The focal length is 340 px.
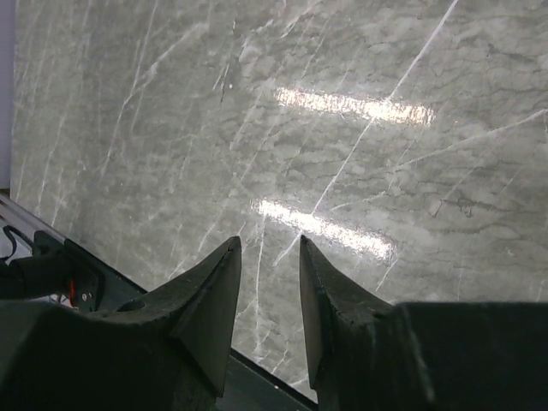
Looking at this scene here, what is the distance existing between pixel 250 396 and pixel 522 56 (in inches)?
13.97

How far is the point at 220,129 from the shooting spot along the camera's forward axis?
0.332 meters

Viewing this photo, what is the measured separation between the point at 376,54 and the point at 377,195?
0.104 metres

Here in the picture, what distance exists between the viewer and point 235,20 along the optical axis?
31.4cm

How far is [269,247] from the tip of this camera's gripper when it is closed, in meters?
0.162

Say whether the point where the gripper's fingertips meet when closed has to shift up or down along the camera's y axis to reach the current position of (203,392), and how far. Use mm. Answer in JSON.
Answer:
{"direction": "down", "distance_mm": 30}

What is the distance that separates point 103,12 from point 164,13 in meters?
0.125

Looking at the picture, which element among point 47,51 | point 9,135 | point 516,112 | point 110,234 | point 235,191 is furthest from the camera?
point 9,135

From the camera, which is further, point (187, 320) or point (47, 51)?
point (47, 51)

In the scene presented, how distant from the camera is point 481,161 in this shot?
0.701 ft

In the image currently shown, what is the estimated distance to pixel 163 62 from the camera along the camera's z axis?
0.372 m

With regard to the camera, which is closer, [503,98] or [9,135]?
[503,98]

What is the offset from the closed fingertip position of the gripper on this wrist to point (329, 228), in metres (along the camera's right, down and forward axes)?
(0.045, 0.001, 0.126)

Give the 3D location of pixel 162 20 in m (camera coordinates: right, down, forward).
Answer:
(-0.131, -0.203, 0.370)

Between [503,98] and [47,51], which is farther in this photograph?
[47,51]

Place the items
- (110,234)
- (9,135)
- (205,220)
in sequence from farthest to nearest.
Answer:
(9,135) > (110,234) > (205,220)

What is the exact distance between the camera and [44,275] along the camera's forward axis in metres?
0.467

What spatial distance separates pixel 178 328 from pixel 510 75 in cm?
23.4

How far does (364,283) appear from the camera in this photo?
26.2cm

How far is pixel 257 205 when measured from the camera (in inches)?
12.36

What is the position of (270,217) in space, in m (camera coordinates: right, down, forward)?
(-0.010, 0.012, 0.307)

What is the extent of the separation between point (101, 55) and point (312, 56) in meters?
0.317

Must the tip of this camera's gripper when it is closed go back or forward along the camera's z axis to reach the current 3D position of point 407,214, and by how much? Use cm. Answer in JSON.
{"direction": "forward", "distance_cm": 9.2}

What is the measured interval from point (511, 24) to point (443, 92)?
5.1 centimetres

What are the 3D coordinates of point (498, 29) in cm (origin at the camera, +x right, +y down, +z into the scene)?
(13.4, -10.7, 20.4)

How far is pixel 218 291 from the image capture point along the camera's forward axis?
0.103 metres

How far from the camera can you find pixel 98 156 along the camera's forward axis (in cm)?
45.5
